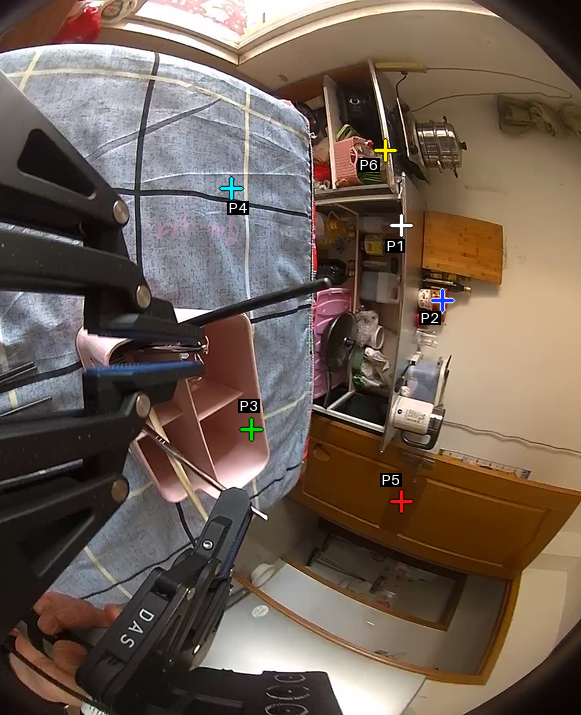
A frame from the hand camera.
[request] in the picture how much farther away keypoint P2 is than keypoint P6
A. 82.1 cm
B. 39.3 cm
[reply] B
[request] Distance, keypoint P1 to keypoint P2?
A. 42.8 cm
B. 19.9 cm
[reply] A
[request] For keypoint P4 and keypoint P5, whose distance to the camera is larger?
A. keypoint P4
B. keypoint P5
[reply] B
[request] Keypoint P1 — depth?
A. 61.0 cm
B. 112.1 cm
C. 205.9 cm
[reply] B
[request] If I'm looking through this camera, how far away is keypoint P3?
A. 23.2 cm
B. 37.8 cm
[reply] A
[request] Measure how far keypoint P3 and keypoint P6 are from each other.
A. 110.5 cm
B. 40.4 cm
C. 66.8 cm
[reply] A
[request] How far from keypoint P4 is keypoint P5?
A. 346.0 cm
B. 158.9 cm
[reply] B
